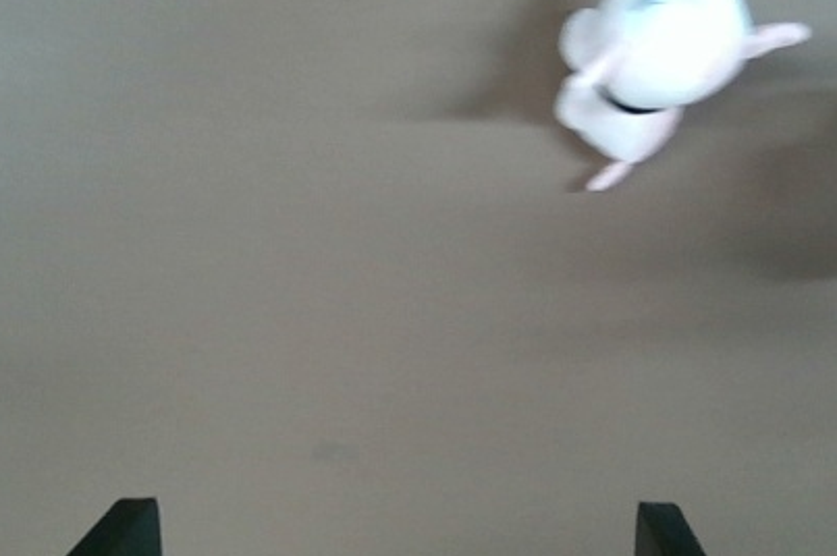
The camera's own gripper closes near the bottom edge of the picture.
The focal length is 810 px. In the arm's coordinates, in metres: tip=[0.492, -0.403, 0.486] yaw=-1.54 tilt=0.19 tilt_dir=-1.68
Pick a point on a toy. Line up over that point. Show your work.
Toy: pixel (665, 38)
Where the gripper would land: (322, 256)
Gap right in the image ≈ 0.210 m
Gap up in the image ≈ 0.149 m
Image right, in the arm's axes = (cos(yaw), sin(yaw)) = (cos(-1.54), sin(-1.54)) = (0.031, -1.000)
Image up, in the arm's axes = (-sin(yaw), cos(yaw)) = (1.000, 0.031)
Move = gap right · image right + gap up · image up = 0.210 · (0.031, -1.000) + 0.149 · (1.000, 0.031) = (0.156, -0.205) m
Target = tip + move = (0.492, -0.403) + (0.156, -0.205) = (0.648, -0.608) m
Length of the move = √(0.156² + (-0.205)²) = 0.258 m
Lined up already (within 0.02 m)? 0.258 ≥ 0.02, so no
